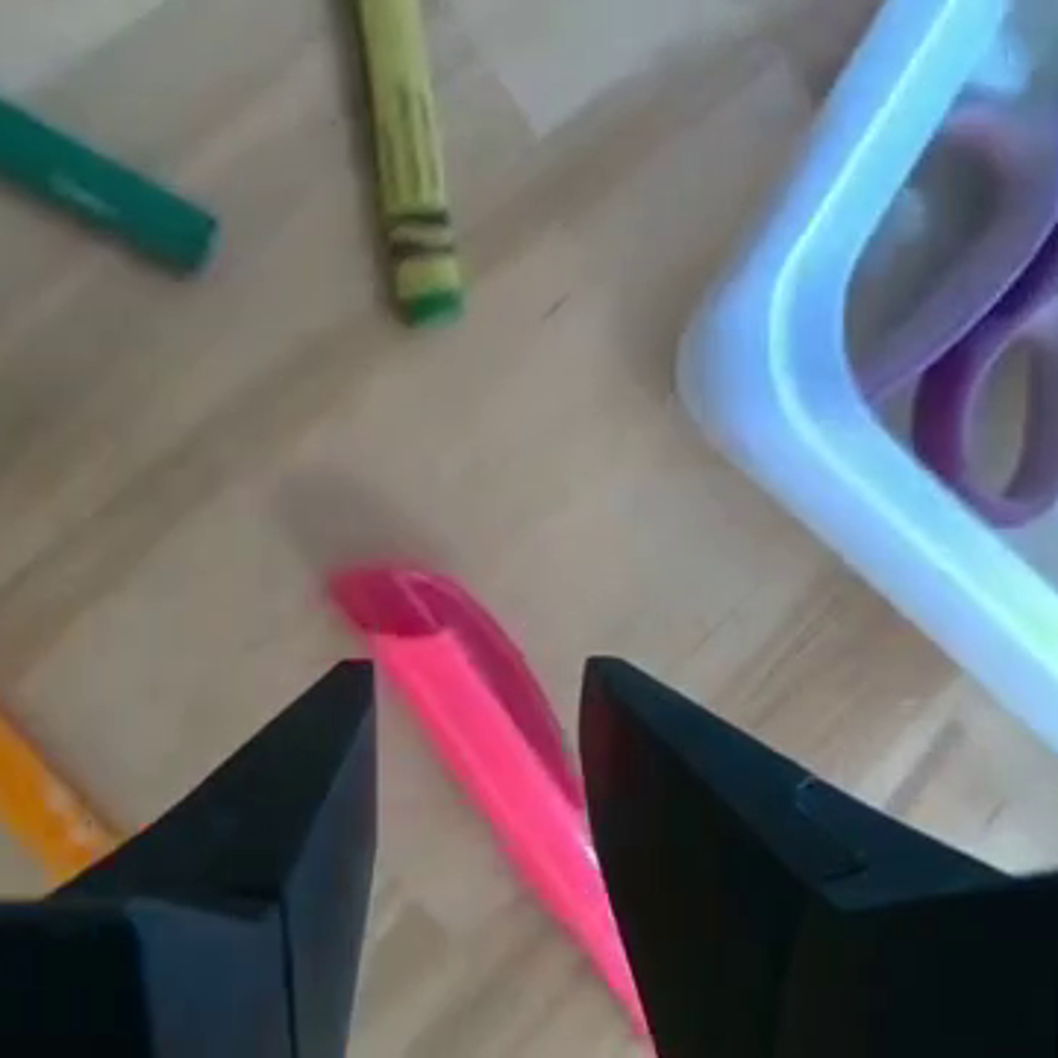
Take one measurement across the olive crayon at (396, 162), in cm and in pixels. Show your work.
Actual span: about 1.0 cm
Opposite edges: (370, 167), (443, 155)
Span in pixels = sqrt((443 - 370)^2 + (167 - 155)^2) = 74 px
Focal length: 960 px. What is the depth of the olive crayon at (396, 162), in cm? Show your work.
Depth = focal length * actual span / span in pixels = 960 * 1.0 / 74 = 13.0 cm
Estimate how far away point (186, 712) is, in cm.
12.6
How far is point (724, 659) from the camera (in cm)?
15.9
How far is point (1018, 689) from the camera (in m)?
0.15
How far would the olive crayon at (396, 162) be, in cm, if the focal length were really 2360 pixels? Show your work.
Depth = focal length * actual span / span in pixels = 2360 * 1.0 / 74 = 31.9 cm
